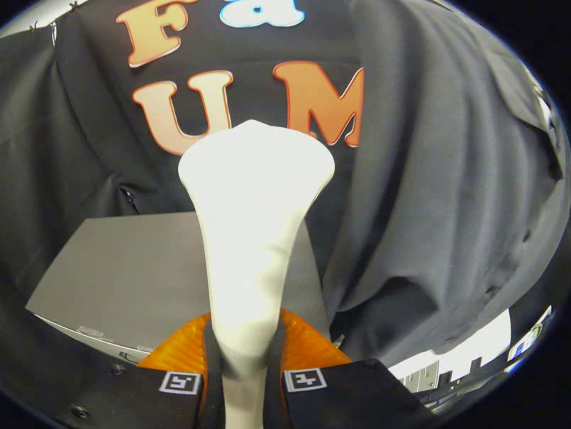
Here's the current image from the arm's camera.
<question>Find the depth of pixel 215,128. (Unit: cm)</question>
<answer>70.3</answer>
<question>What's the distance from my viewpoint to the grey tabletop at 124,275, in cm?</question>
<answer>27.8</answer>
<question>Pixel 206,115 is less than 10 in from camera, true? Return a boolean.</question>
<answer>false</answer>
